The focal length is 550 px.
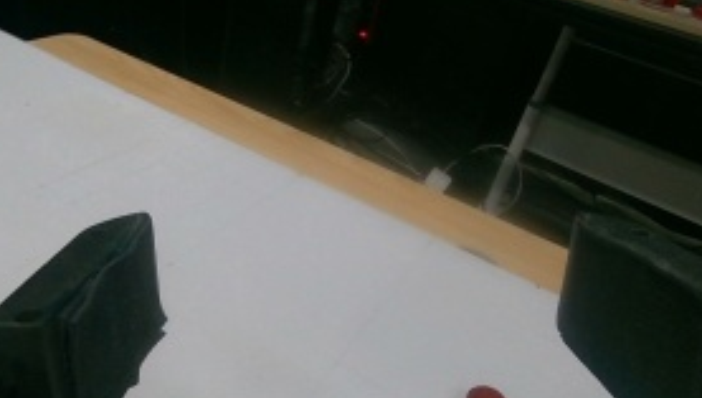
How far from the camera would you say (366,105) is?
6.835ft

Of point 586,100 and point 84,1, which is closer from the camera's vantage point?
point 84,1

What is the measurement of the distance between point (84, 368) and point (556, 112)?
5.339 feet

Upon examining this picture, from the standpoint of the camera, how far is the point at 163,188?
15.62 inches

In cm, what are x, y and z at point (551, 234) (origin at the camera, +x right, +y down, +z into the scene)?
(61.8, 11.2, 174.7)

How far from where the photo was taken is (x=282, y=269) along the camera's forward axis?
0.351 metres

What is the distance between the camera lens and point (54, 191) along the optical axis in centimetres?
36.6

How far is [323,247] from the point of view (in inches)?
14.91

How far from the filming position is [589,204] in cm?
189.3

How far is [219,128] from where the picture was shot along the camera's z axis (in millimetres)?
523

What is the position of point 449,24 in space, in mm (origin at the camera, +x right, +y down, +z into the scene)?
(301, -538, 1753)

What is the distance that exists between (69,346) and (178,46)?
1.548 metres

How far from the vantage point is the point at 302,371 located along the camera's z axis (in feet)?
0.943

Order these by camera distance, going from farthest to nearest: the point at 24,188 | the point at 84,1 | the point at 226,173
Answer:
the point at 84,1 > the point at 226,173 > the point at 24,188

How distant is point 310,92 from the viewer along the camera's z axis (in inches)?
73.32

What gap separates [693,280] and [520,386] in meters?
0.262

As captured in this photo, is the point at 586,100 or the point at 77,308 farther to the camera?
the point at 586,100

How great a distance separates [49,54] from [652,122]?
4.635 ft

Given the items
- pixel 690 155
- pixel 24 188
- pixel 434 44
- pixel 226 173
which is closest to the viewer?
pixel 24 188

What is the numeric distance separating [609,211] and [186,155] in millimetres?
1739

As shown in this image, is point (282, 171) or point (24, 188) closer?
point (24, 188)

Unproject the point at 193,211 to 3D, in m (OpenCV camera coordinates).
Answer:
(-0.111, 0.009, 0.382)

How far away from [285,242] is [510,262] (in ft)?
0.598
